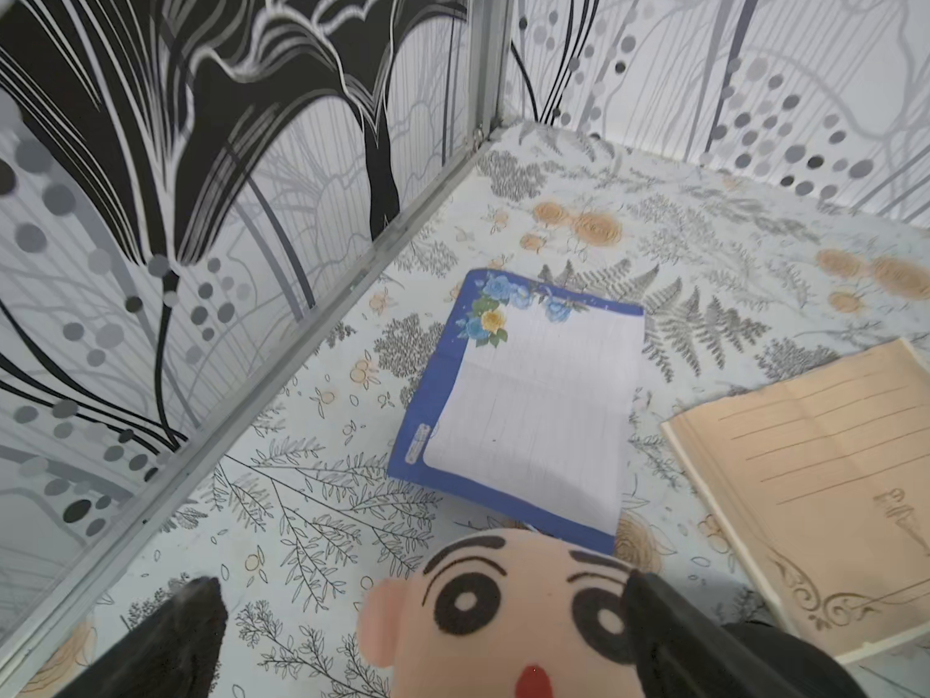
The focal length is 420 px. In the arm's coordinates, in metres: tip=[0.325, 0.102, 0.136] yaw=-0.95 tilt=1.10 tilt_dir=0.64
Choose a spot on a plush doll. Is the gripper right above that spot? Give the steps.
Plush doll: at (509, 652)
Where the gripper would land: (422, 623)
Offset right in the image ≈ 0.027 m
Offset up in the image ≈ -0.008 m
Image right, in the arm's axes = (cos(yaw), sin(yaw)) = (cos(-0.95), sin(-0.95)) = (0.582, -0.813)
Image up, in the arm's axes = (-sin(yaw), cos(yaw)) = (0.813, 0.582)
Move = offset right × image right + offset up × image up = 0.027 × (0.582, -0.813) + (-0.008) × (0.813, 0.582) = (0.009, -0.027) m
New position = tip + move = (0.325, 0.102) + (0.009, -0.027) = (0.334, 0.075) m
Distance to move = √(0.009² + (-0.027)²) = 0.028 m
Lined up (within 0.02 m)? 0.028 ≥ 0.02, so no
